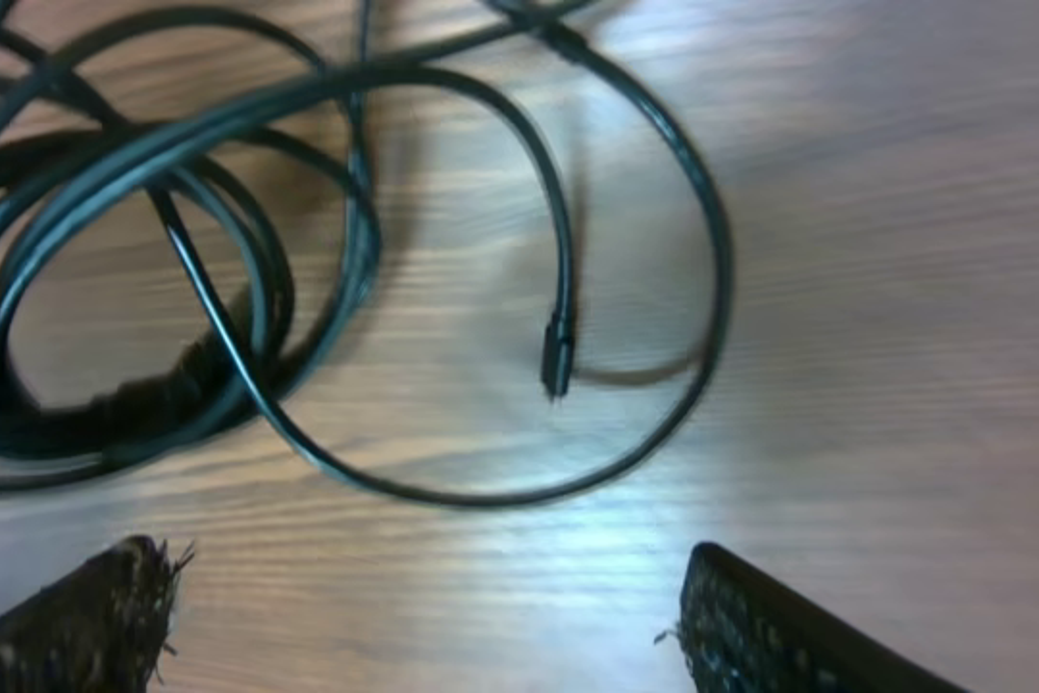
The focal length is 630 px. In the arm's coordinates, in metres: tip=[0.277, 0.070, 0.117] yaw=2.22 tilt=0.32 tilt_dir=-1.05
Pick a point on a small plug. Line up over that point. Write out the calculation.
Small plug: pixel (558, 337)
Spot straight below the gripper: (557, 312)
Offset right in the image ≈ 0.001 m
Offset up in the image ≈ -0.008 m
Image right, in the arm's axes = (cos(yaw), sin(yaw)) = (cos(2.22), sin(2.22)) = (-0.605, 0.797)
Image up, in the arm's axes = (-sin(yaw), cos(yaw)) = (-0.797, -0.605)
Move = offset right · image right + offset up · image up = 0.001 · (-0.605, 0.797) + (-0.008) · (-0.797, -0.605) = (0.006, 0.006) m
Target = tip + move = (0.277, 0.070) + (0.006, 0.006) = (0.283, 0.076) m
Length of the move = √(0.006² + 0.006²) = 0.008 m
Already lined up (within 0.02 m)? 0.008 < 0.02, so yes
